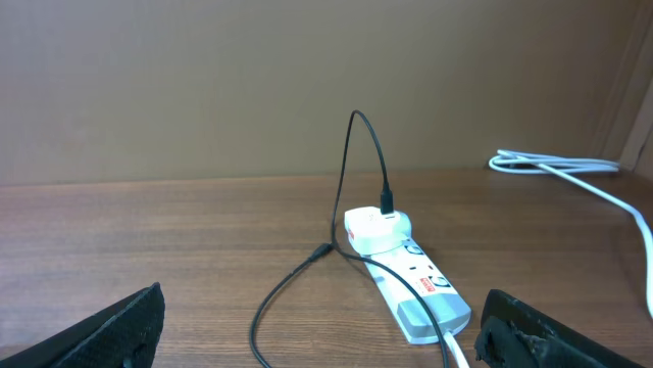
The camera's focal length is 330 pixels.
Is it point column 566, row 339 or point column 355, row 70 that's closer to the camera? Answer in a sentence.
Between point column 355, row 70 and point column 566, row 339, the nearer to the camera turns out to be point column 566, row 339.
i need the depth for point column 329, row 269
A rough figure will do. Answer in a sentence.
Point column 329, row 269 appears at a camera distance of 39 cm.
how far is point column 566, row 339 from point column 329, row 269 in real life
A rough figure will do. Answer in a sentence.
The straight-line distance between point column 329, row 269 and point column 566, row 339 is 33 cm.
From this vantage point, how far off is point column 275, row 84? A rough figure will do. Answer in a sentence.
Measured from the camera, point column 275, row 84 is 57 cm away.
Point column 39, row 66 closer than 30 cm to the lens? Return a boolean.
false
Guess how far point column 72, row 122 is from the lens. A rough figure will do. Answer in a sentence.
In this image, the depth of point column 72, row 122 is roughly 60 cm.
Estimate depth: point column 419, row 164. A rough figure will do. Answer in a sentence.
The photo places point column 419, row 164 at a depth of 63 cm.
